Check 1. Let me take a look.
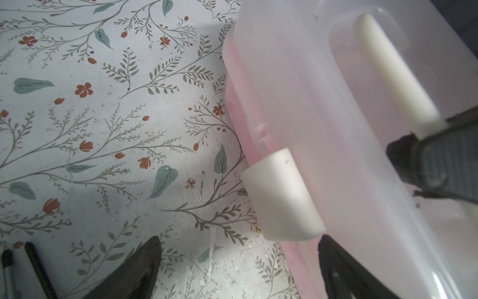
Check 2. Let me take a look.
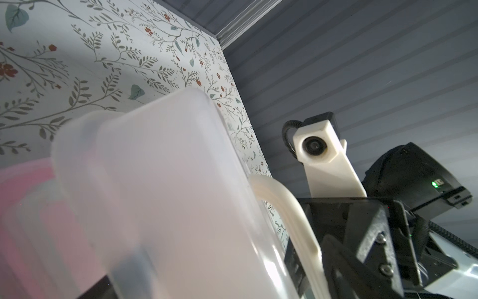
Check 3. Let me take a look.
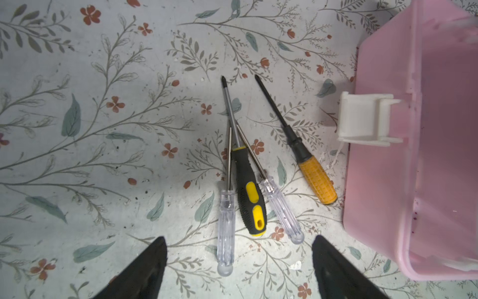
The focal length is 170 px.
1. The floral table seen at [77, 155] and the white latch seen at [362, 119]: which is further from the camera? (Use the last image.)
the white latch
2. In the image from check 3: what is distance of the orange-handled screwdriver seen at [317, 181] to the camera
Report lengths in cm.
roughly 19 cm
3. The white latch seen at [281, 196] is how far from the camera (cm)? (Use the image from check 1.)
roughly 10 cm
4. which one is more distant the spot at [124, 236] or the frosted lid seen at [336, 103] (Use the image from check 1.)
the spot at [124, 236]
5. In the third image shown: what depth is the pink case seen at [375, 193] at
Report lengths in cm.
roughly 18 cm
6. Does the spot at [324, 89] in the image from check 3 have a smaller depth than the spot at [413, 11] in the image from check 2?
yep
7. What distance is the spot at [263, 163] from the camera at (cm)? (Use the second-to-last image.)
roughly 58 cm
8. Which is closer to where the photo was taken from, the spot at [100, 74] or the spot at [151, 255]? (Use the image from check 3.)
the spot at [151, 255]
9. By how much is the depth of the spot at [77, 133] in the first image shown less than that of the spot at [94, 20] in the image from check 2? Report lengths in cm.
7 cm
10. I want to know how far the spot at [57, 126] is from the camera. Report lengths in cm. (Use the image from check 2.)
roughly 17 cm
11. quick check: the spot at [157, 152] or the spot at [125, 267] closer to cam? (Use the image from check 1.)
the spot at [125, 267]
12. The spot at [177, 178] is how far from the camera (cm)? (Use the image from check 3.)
roughly 17 cm
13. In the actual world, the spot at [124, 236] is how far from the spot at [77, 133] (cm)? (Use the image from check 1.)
roughly 11 cm
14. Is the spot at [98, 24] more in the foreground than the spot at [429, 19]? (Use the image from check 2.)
yep
